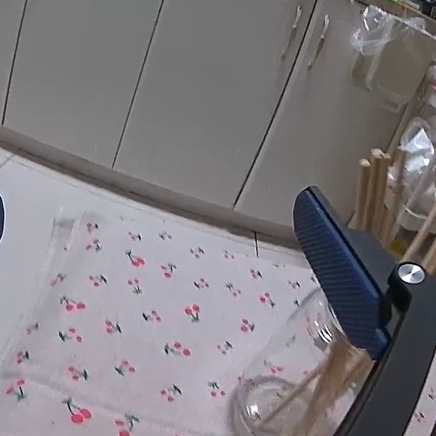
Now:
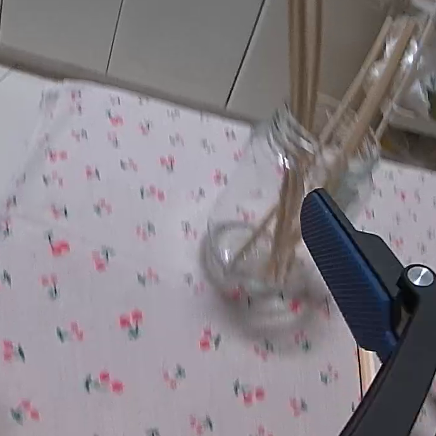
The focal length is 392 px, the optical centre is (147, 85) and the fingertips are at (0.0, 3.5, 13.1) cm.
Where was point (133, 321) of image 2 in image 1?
out of view
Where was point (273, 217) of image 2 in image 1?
[313, 380]
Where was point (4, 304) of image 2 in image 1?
out of view
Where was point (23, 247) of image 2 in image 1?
[39, 413]
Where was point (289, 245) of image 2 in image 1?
[324, 407]
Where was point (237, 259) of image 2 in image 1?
[268, 419]
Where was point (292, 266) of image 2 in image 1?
[323, 424]
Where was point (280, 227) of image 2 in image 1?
[318, 396]
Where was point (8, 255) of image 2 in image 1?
[23, 423]
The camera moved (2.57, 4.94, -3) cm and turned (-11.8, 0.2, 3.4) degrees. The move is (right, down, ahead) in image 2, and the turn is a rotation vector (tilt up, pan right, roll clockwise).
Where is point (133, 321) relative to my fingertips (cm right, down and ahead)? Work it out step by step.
Same point in image 1: out of view, so can't triangulate
Depth ≈ 19.0 cm
Right of the camera ≈ -0.8 cm
Down from the camera ≈ 13.2 cm
From the fingertips = (right, down, depth) - fingertips = (-0.8, 13.2, 19.0) - (0.0, 3.5, 13.1) = (-0.8, 9.7, 5.9) cm
Is that point where the fingertips would close? no
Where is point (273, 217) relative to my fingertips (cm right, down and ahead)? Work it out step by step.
Same point in image 1: (313, 380)
Lens distortion: too large to triangulate
Depth ≈ 22.3 cm
Right of the camera ≈ 7.8 cm
Down from the camera ≈ 8.1 cm
From the fingertips = (right, down, depth) - fingertips = (7.8, 8.1, 22.3) - (0.0, 3.5, 13.1) = (7.8, 4.6, 9.2) cm
Is that point where the fingertips would close? no
